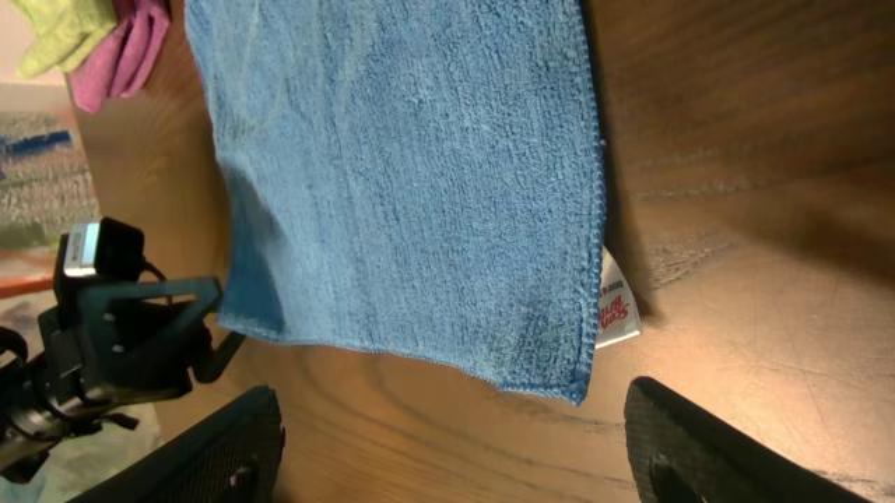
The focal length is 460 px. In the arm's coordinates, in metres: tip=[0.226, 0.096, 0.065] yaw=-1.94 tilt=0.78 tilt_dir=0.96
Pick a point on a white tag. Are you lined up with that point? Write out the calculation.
White tag: pixel (620, 316)
Where the gripper would land if it went straight down: (589, 325)
Gap right in the picture ≈ 0.004 m
Gap up in the picture ≈ 0.001 m
Picture right, in the arm's axes = (cos(yaw), sin(yaw)) = (cos(-1.94), sin(-1.94)) = (-0.361, -0.933)
Picture up, in the arm's axes = (-sin(yaw), cos(yaw)) = (0.933, -0.361)
Move = gap right * picture right + gap up * picture up = 0.004 * (-0.361, -0.933) + 0.001 * (0.933, -0.361) = (-0.001, -0.004) m
New position = tip + move = (0.226, 0.096) + (-0.001, -0.004) = (0.225, 0.092) m
Distance to move = sqrt((-0.001)^2 + (-0.004)^2) = 0.004 m
Lined up (within 0.02 m)? 0.004 < 0.02, so yes
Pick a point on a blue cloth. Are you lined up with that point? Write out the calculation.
Blue cloth: pixel (402, 109)
Where the gripper would land if it went straight down: (589, 325)
Gap right in the picture ≈ -0.100 m
Gap up in the picture ≈ 0.066 m
Picture right, in the arm's axes = (cos(yaw), sin(yaw)) = (cos(-1.94), sin(-1.94)) = (-0.361, -0.933)
Picture up, in the arm's axes = (-sin(yaw), cos(yaw)) = (0.933, -0.361)
Move = gap right * picture right + gap up * picture up = -0.100 * (-0.361, -0.933) + 0.066 * (0.933, -0.361) = (0.098, 0.069) m
New position = tip + move = (0.226, 0.096) + (0.098, 0.069) = (0.324, 0.165) m
Distance to move = sqrt(0.098^2 + 0.069^2) = 0.120 m
Lined up (within 0.02 m)? 0.120 >= 0.02, so no
